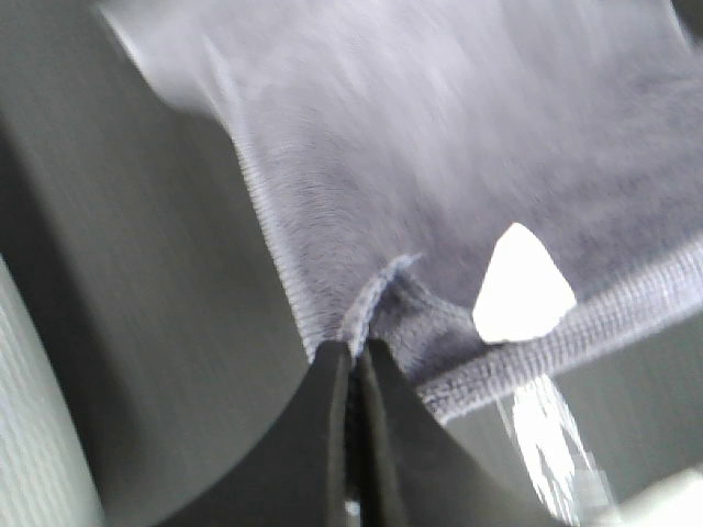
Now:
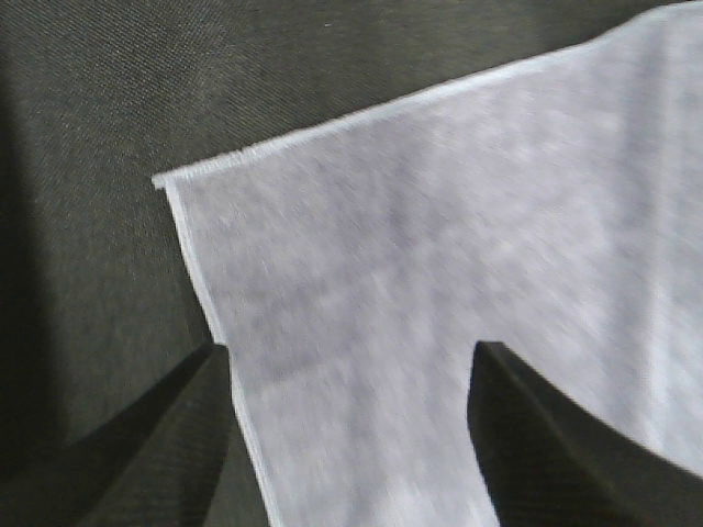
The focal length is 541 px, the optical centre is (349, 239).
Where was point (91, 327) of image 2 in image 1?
[104, 230]
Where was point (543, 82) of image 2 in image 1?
out of view
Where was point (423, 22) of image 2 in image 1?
out of view
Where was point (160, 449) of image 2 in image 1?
on the gripper
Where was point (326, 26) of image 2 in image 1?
out of view
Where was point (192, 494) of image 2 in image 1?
on the gripper
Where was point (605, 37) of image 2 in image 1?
out of view
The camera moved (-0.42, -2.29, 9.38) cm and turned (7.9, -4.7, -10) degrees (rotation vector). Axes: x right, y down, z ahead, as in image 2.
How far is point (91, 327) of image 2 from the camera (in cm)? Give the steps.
Match in image 1: (104, 230)
Lens distortion: small
Without the rotation = (104, 230) rotated by (-7.9, 4.7, 10) degrees = (154, 266)
Parallax in x = 154 − 91 = 63 px
Pixels from centre = 154 − 349 = -195 px
Depth = (focal length × move right − pixels from centre × move ahead) / parallax = (541 × (-0.42) − (-195) × 9.38) / 63 = (-227.22 − (-1829.1)) / 63 = 1601.88 / 63 = 25.4 cm
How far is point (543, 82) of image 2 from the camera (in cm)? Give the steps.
Match in image 1: out of view, so can't triangulate
Estimated depth ≈ 28.5 cm
